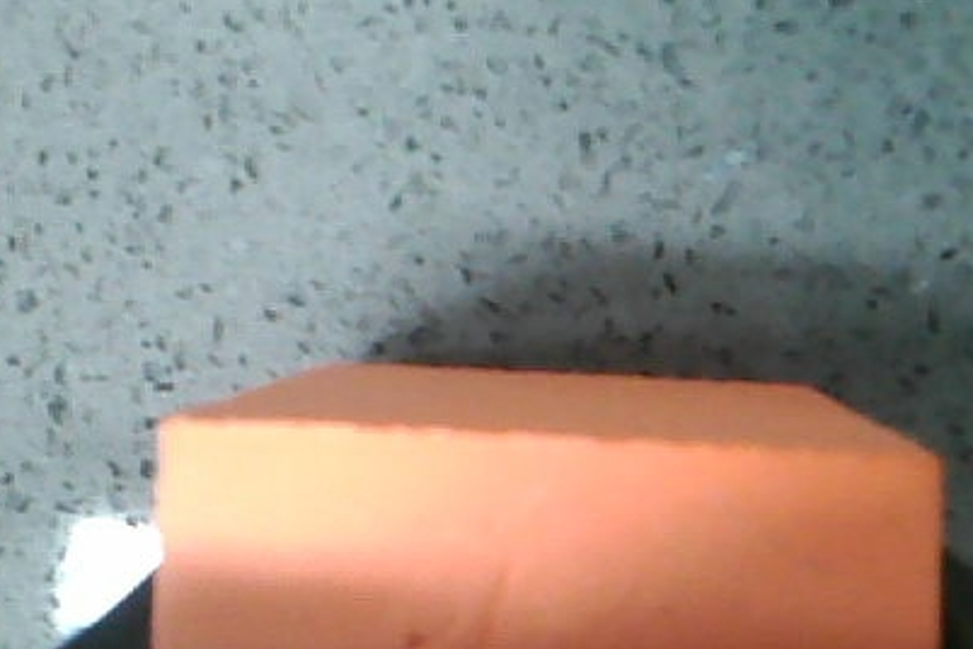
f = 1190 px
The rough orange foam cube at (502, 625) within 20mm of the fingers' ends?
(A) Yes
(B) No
(B)
